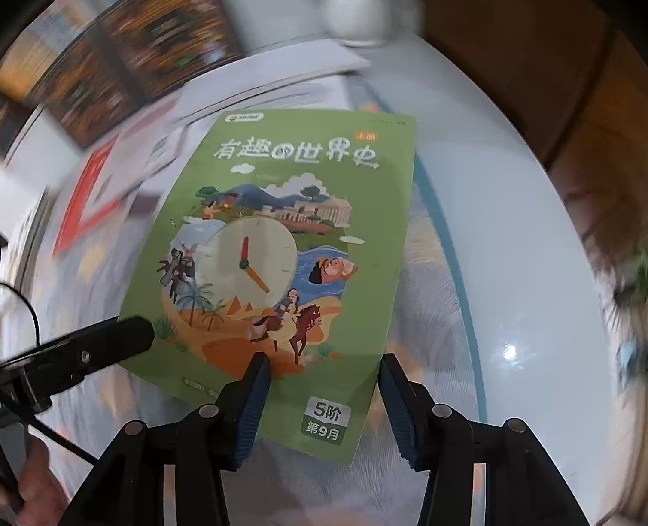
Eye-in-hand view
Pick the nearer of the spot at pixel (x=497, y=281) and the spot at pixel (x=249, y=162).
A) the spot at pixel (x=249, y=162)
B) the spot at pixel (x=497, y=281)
B) the spot at pixel (x=497, y=281)
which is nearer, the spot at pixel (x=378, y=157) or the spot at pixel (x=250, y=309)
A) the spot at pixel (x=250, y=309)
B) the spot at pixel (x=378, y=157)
A) the spot at pixel (x=250, y=309)
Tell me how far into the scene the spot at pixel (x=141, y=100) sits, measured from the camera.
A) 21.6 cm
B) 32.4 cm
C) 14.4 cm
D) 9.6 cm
B) 32.4 cm
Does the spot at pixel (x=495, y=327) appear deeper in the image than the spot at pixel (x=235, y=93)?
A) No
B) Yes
A) No
